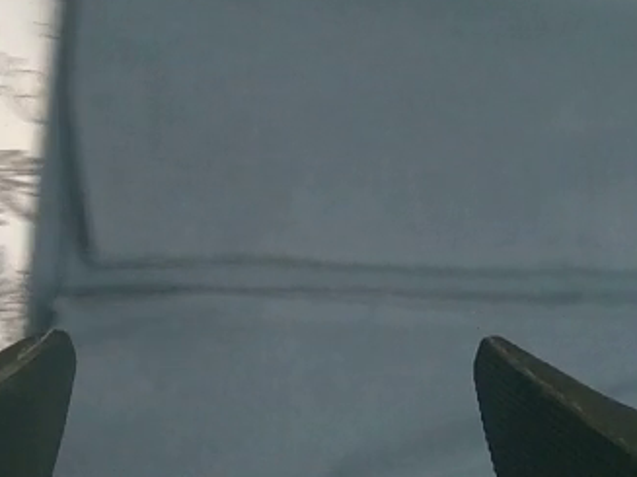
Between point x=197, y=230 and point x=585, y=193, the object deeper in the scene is point x=585, y=193.
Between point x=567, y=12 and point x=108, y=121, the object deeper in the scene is point x=567, y=12.
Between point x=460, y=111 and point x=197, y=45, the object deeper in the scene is point x=460, y=111.
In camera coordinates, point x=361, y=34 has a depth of 25.2 centimetres.
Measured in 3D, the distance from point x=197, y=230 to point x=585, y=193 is 15.3 centimetres.
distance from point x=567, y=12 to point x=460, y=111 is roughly 5.8 centimetres
